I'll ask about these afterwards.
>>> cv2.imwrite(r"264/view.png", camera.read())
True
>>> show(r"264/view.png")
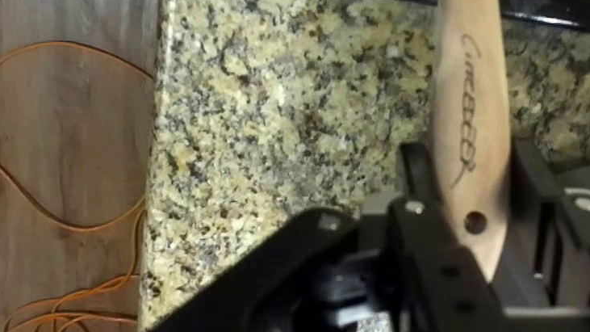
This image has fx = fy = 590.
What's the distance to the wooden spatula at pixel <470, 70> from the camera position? around 156 mm
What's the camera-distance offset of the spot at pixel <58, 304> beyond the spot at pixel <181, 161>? around 1129 mm
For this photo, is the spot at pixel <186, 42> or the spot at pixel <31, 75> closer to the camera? the spot at pixel <186, 42>
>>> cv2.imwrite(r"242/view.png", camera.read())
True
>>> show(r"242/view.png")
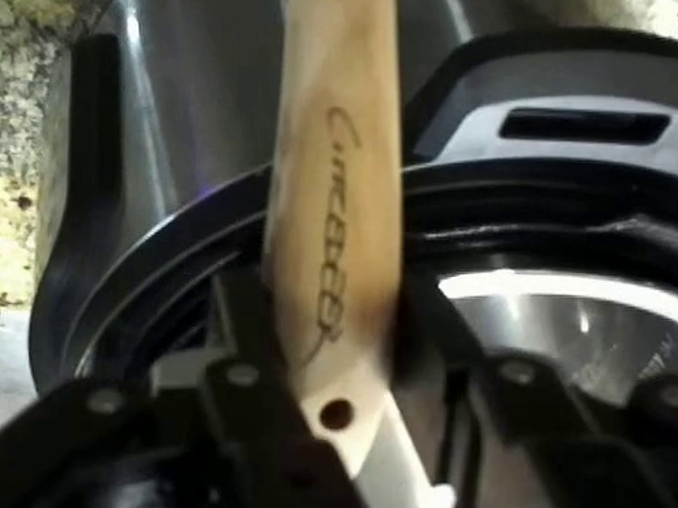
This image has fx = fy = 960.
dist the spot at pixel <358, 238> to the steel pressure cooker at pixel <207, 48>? around 154 mm
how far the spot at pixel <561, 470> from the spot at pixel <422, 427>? around 52 mm
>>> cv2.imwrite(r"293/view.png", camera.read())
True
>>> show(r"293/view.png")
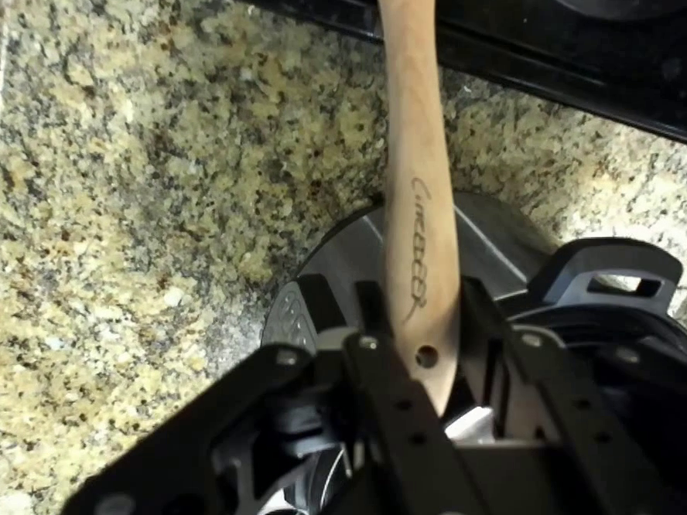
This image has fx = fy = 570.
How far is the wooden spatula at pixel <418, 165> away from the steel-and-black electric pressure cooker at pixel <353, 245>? around 199 mm
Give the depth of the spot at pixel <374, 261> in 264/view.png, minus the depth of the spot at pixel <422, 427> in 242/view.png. -36 mm
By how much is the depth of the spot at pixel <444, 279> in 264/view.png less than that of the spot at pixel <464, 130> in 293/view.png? 329 mm
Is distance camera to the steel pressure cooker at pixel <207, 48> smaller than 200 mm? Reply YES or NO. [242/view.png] NO
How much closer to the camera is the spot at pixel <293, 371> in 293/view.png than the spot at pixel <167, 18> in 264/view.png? 256 mm
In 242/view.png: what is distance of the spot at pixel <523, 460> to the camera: around 110 mm
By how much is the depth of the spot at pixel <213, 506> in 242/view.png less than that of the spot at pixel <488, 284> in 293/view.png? 167 mm
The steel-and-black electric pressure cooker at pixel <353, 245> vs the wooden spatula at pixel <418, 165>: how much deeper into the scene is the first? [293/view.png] around 198 mm
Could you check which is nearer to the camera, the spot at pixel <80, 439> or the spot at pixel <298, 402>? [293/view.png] the spot at pixel <298, 402>
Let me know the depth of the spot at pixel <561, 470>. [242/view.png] around 105 mm
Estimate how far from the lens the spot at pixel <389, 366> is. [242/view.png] around 168 mm
